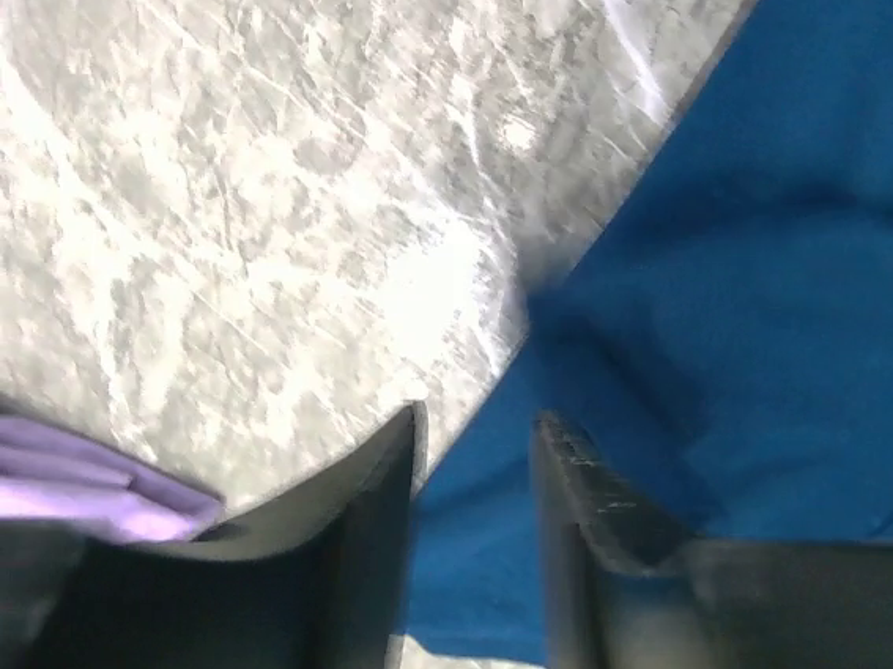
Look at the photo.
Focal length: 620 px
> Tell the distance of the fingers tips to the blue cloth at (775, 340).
110 mm
